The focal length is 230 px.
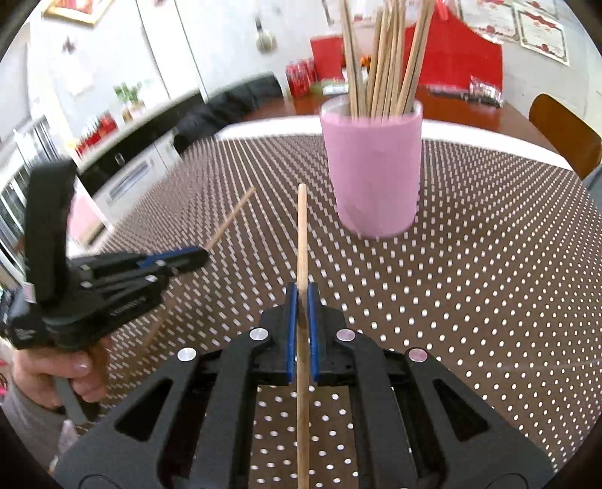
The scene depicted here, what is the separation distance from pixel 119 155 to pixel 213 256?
103.9 cm

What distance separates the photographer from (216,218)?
0.285m

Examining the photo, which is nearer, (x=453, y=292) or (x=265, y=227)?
(x=453, y=292)

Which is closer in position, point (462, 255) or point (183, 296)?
point (462, 255)

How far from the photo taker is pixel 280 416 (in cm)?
11.8

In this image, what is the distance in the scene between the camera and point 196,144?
508mm

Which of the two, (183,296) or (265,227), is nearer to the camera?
(183,296)

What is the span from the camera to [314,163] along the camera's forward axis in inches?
12.73

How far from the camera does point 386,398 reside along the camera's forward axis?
48 mm

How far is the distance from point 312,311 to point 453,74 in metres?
0.818

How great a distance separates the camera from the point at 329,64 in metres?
0.701

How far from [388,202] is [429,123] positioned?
29.2cm

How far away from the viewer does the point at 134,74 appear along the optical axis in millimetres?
918

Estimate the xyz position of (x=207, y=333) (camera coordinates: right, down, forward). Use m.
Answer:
(-0.083, 0.088, 0.176)

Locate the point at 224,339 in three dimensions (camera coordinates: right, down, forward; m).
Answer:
(-0.064, 0.088, 0.169)

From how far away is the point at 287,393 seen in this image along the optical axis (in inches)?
5.12

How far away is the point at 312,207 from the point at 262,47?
105.9 cm

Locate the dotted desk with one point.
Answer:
[488, 301]

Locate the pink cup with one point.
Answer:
(374, 170)
